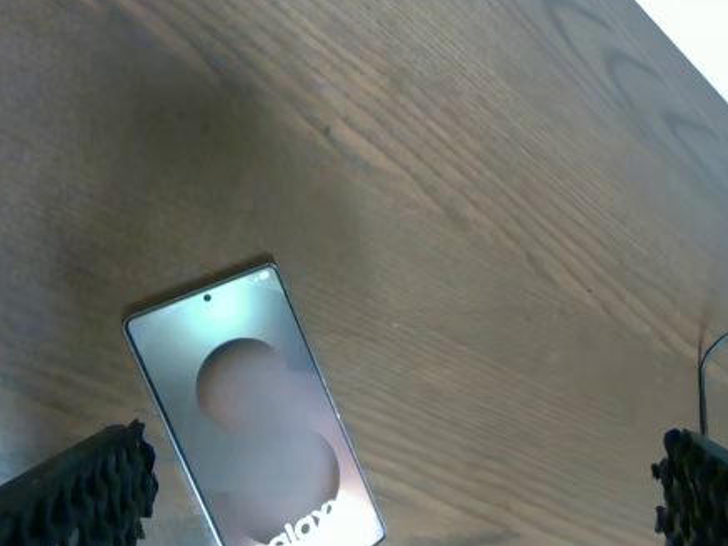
How far apart are the jaw tips and the phone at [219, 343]? Use centimeters. Return JSON.
Answer:
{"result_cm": 19.1}
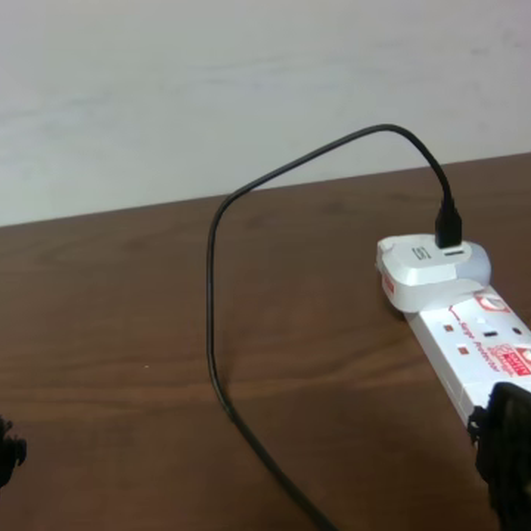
How far apart are the jaw tips and the white adapter at [486, 351]? Use centimeters. Return JSON.
Answer:
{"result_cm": 24.8}
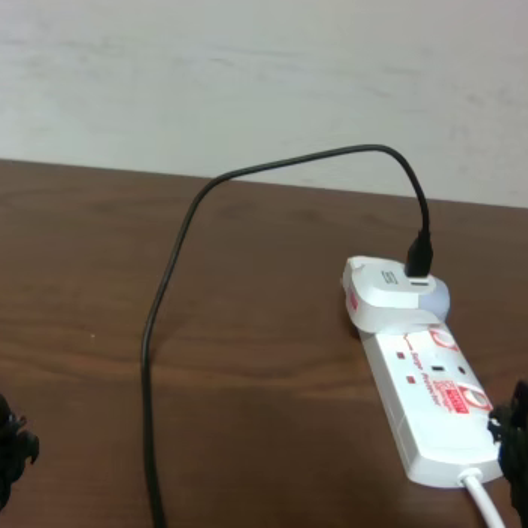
How far apart are the jaw tips and the white adapter at [435, 399]? Use centimeters. Return JSON.
Answer:
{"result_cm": 23.9}
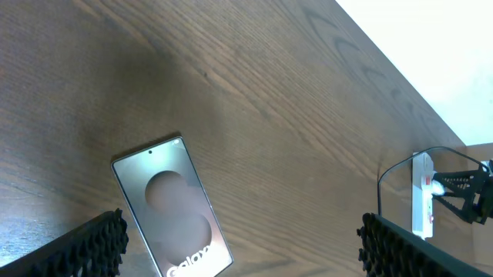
How far apart are the jaw tips and the phone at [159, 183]? Use centimeters. Return JSON.
Answer:
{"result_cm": 19.6}
